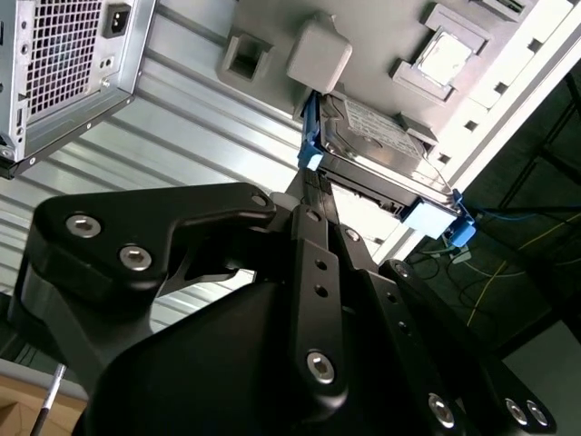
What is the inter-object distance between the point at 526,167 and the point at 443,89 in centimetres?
111.9

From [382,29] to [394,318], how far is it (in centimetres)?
28.8

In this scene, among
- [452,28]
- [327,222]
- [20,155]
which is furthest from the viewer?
[452,28]

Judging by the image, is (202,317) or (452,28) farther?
(452,28)

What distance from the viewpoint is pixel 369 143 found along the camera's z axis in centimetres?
23.8

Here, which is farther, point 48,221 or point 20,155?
point 20,155

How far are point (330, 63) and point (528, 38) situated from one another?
23.0cm

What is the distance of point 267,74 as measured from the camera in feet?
1.08

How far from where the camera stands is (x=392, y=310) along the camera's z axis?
0.09 m

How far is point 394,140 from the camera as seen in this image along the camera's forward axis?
0.892ft

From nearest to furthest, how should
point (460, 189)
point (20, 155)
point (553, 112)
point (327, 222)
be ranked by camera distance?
point (327, 222)
point (20, 155)
point (460, 189)
point (553, 112)

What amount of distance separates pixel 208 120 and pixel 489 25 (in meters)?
0.26

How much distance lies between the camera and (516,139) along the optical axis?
117.4 cm

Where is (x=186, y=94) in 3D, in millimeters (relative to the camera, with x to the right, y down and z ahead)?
(-100, -119, 348)

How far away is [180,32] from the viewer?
31.8 centimetres

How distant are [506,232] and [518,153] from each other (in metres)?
0.32

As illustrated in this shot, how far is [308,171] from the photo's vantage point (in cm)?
16.6

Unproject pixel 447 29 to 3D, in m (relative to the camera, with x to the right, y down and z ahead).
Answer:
(0.129, -0.152, 0.290)

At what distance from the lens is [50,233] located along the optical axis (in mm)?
68

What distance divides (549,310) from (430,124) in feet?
5.53

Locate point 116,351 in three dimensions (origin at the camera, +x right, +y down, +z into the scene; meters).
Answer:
(-0.031, 0.025, 0.065)

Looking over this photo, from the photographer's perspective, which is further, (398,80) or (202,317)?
(398,80)

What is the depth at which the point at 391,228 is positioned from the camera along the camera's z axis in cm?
41.9
